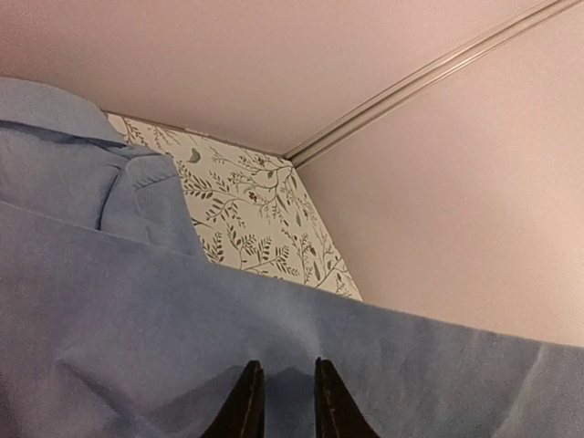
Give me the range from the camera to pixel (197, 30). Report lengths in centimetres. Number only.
20.9

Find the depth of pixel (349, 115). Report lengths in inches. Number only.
21.4

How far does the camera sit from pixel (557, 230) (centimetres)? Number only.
41.4

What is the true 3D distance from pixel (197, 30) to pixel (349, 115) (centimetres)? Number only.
38.2

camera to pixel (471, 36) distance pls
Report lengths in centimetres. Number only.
42.8

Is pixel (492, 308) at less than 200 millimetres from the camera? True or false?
False

